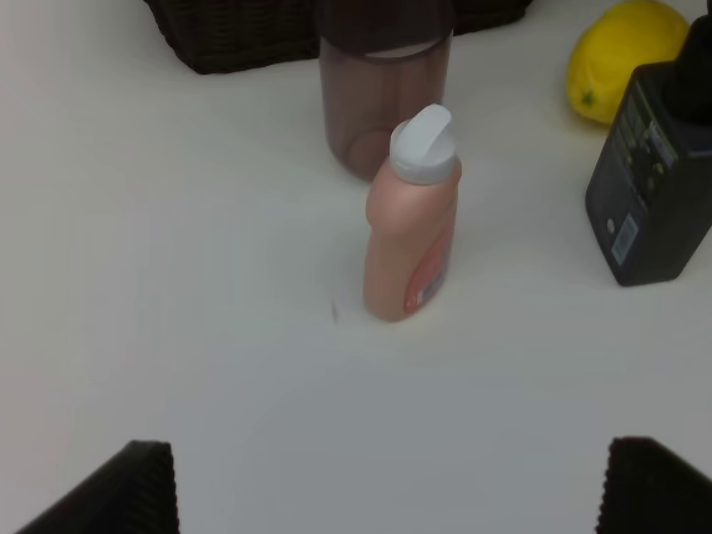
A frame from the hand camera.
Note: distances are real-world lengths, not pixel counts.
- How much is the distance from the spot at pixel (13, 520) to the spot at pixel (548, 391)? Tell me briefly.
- I get 22.6 cm.
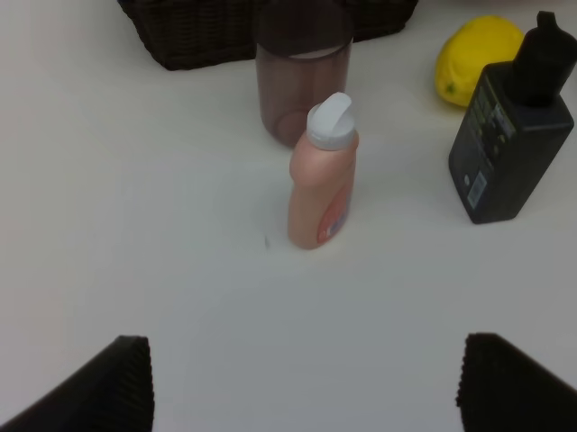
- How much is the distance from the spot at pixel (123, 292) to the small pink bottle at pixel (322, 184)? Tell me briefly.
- I get 13.7 cm.
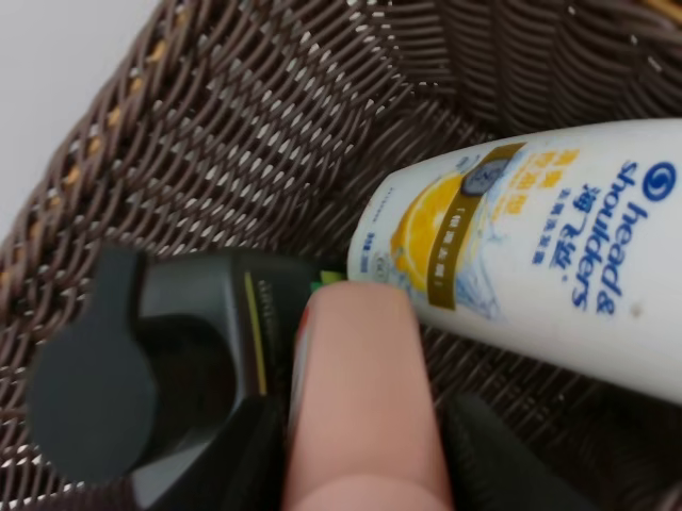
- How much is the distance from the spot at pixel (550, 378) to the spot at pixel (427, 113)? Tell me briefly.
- I get 12.5 cm.
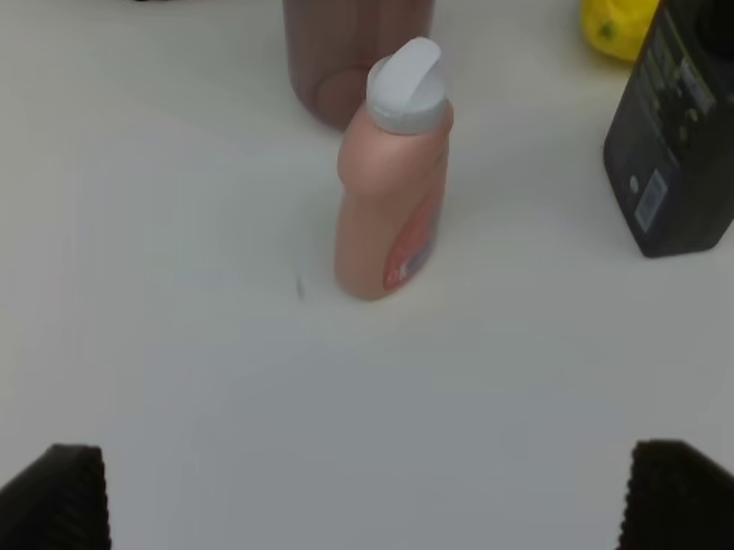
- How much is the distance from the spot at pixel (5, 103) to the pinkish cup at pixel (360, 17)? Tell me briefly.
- I get 16.6 cm.
